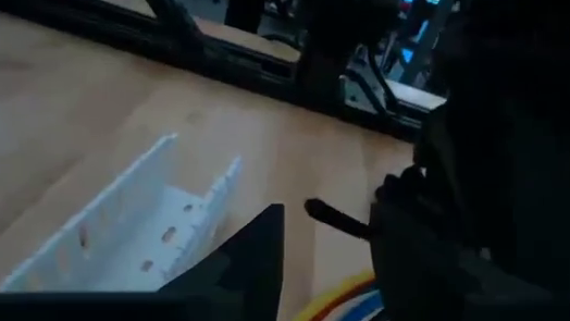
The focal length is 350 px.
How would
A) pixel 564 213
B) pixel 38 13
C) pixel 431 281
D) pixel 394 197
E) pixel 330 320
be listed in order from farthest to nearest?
pixel 38 13, pixel 394 197, pixel 330 320, pixel 564 213, pixel 431 281

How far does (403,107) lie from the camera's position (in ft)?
1.428

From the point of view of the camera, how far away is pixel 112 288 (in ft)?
0.608

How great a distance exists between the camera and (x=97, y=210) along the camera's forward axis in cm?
17.1

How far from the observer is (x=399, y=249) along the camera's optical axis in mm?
80

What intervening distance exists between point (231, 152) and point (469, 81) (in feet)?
0.723

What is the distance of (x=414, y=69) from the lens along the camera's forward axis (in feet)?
6.856

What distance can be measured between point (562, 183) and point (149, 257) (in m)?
0.197

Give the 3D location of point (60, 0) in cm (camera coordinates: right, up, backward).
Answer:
(-25.4, 18.1, -40.1)

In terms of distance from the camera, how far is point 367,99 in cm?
40.7

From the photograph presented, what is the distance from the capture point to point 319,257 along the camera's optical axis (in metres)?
0.243

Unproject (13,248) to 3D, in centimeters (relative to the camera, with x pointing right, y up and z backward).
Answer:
(-14.4, -4.7, -18.9)

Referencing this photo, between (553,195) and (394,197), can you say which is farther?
(394,197)

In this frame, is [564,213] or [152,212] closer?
[564,213]

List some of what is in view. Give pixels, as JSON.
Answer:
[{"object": "thin black stub", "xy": [336, 215]}]

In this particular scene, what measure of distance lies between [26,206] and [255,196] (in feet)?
0.472

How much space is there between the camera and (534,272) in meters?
0.101

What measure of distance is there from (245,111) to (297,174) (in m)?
0.098
